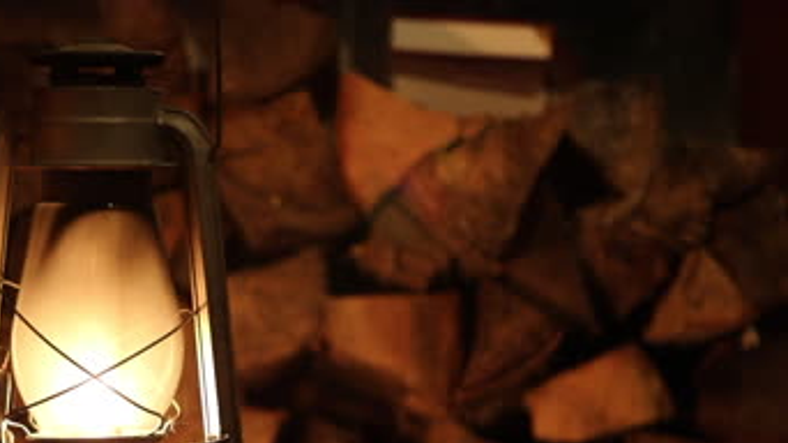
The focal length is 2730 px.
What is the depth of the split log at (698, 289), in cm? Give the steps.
Edge pixels: (652, 313), (755, 312)
Physical span ≈ 6.8 cm
Apparent span = √((755 - 652)² + (313 - 312)²) = 103 px
Depth = focal length · physical span / apparent span = 2730 · 6.8 / 103 = 180.2 cm
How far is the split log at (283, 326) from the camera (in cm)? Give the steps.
Edge pixels: (319, 250), (243, 386)
Physical span ≈ 10.2 cm
Apparent span = √((319 - 243)² + (386 - 250)²) = 156 px
Depth = focal length · physical span / apparent span = 2730 · 10.2 / 156 = 178.5 cm
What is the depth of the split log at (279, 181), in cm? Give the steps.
Edge pixels: (261, 104), (301, 246)
Physical span ≈ 9.8 cm
Apparent span = √((301 - 261)² + (246 - 104)²) = 148 px
Depth = focal length · physical span / apparent span = 2730 · 9.8 / 148 = 180.8 cm
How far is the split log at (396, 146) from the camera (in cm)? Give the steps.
Edge pixels: (364, 76), (364, 211)
Physical span ≈ 9.1 cm
Apparent span = 211 - 76 = 135 px
Depth = focal length · physical span / apparent span = 2730 · 9.1 / 135 = 184.0 cm
